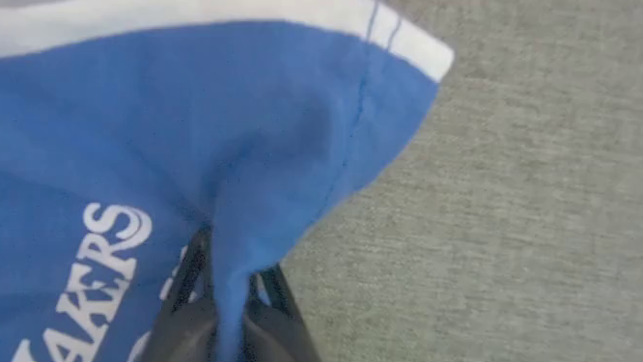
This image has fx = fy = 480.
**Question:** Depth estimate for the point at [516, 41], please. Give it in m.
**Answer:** 0.108 m

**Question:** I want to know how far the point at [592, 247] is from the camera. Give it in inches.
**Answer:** 4.5 in

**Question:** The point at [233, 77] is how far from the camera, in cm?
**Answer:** 9.3 cm

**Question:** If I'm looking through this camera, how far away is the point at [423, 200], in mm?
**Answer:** 106 mm

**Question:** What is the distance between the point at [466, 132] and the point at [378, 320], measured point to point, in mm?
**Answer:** 43 mm

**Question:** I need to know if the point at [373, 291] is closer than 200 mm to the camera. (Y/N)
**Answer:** Y

